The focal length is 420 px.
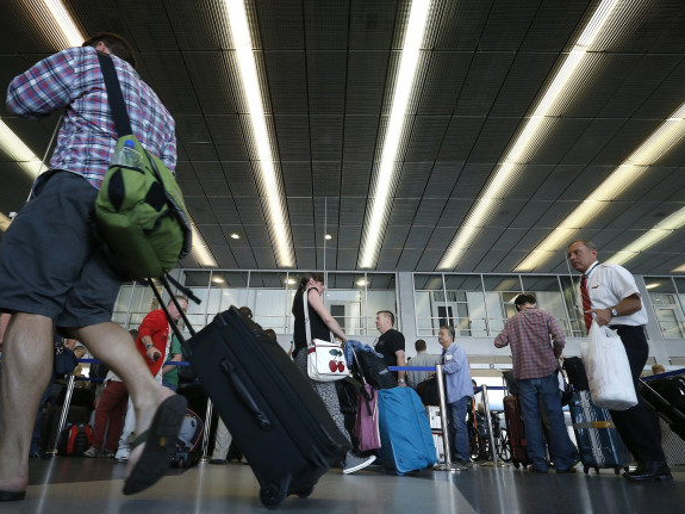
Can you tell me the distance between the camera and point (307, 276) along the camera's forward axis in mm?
3259

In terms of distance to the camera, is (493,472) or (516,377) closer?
(493,472)

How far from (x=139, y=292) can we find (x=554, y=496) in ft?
44.0

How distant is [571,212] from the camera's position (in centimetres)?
948

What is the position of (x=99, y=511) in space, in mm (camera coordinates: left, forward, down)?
(577, 956, 601)

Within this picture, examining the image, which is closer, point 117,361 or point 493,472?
point 117,361

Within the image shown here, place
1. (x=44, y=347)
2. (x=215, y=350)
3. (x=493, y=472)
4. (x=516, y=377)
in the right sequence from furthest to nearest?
(x=516, y=377) > (x=493, y=472) > (x=215, y=350) > (x=44, y=347)

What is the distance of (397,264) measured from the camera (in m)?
12.5

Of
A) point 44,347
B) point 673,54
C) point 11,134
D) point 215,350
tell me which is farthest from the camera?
point 11,134

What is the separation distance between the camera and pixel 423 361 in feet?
20.0

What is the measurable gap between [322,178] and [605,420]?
5784 mm

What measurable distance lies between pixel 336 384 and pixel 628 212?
9225 millimetres

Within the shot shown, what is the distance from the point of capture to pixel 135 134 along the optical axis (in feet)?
4.51

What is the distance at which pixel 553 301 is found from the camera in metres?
14.1

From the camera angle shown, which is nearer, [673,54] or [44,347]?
[44,347]

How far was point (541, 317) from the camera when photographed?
13.7 feet

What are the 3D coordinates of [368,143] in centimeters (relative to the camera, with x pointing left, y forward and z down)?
(-42, 693, -187)

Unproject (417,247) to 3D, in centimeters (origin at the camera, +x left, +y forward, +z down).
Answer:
(-198, 1128, -26)

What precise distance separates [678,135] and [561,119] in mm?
2126

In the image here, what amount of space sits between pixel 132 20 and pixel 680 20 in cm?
632

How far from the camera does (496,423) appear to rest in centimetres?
806

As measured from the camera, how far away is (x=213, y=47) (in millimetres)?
5053

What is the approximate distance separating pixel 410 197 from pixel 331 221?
1972 millimetres
